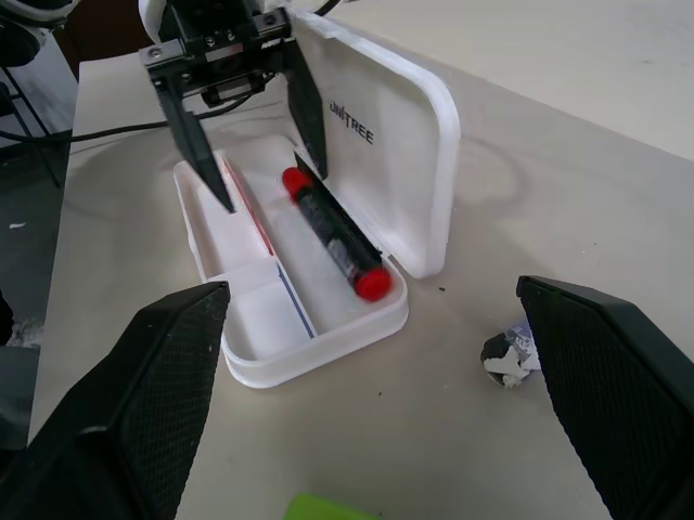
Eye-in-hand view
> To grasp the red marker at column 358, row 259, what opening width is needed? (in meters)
0.019 meters
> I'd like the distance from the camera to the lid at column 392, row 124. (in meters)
0.174 meters
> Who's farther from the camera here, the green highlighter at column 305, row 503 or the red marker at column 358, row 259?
the red marker
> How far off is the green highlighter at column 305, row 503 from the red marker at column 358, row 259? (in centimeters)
10.6 centimeters
